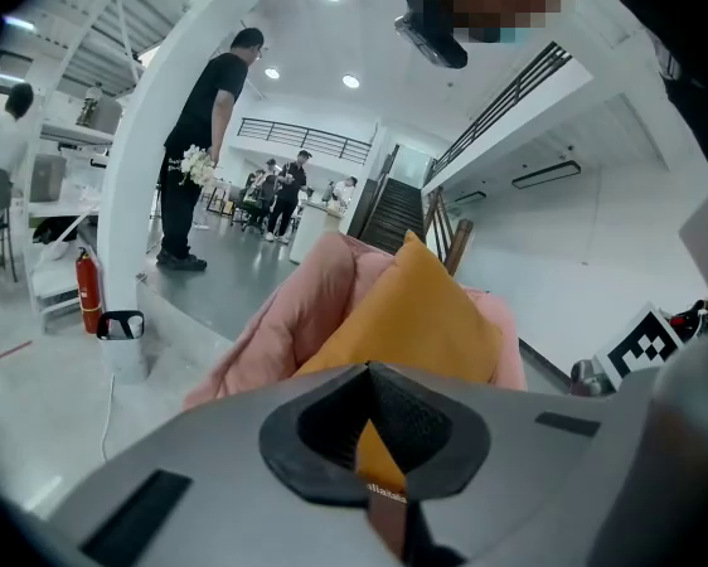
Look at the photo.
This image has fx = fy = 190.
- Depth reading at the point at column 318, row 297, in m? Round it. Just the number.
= 0.4
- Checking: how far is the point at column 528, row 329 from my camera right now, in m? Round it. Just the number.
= 2.0
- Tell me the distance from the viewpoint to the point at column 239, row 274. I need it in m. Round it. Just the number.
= 1.5
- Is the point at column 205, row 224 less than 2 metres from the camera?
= nope
